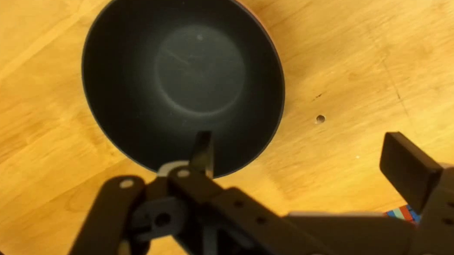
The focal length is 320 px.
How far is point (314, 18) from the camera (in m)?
0.30
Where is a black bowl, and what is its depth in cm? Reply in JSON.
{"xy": [183, 72], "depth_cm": 34.0}
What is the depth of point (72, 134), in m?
0.39
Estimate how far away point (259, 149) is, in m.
0.30
